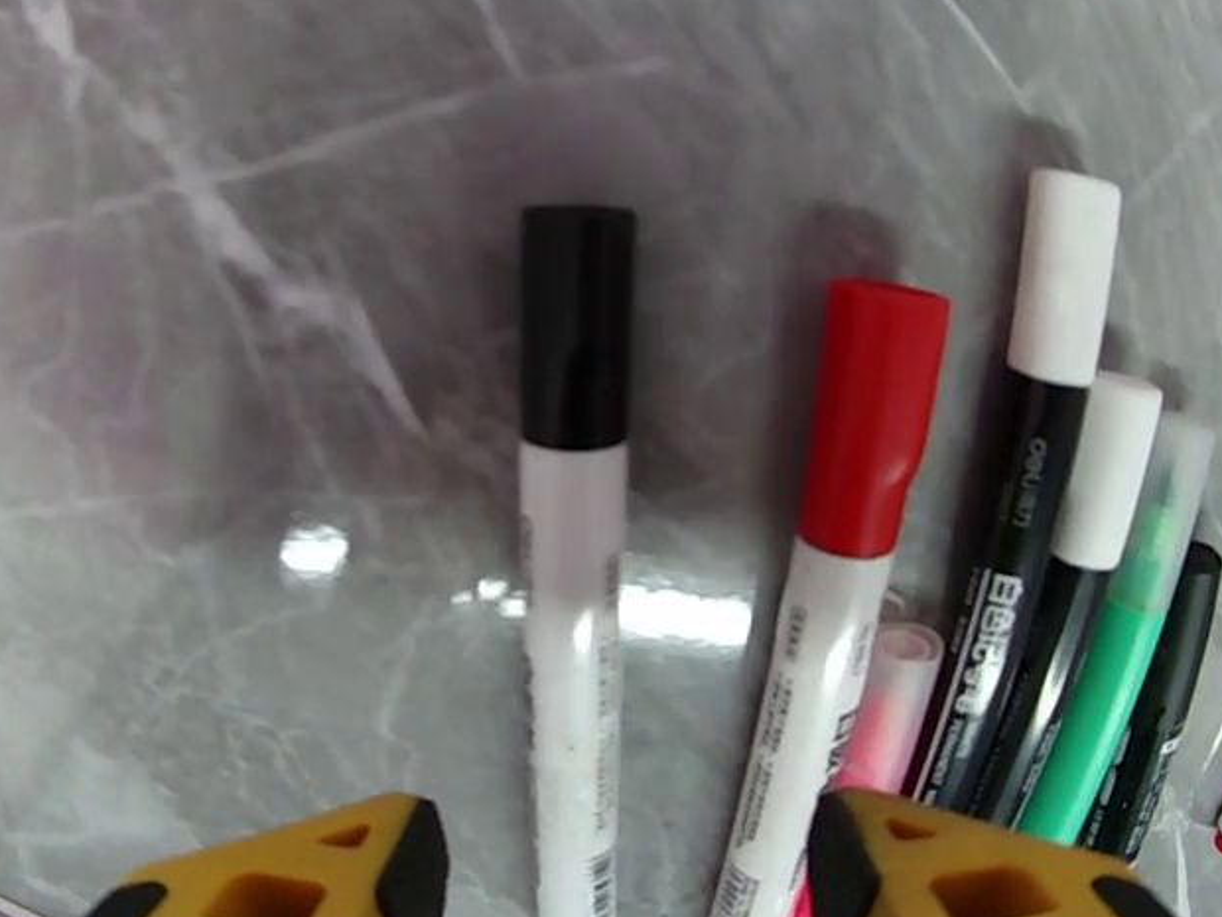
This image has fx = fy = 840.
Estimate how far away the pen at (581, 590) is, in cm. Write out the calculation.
True span ≈ 1.3 cm
Opposite edges: (527, 590), (620, 590)
Span in the image = 620 − 527 = 93 px
Depth = focal length × true span ÷ span in the image = 840 × 1.3 ÷ 93 = 11.7 cm
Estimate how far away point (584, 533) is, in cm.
11.2
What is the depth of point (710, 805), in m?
0.146
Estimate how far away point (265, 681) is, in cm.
12.9
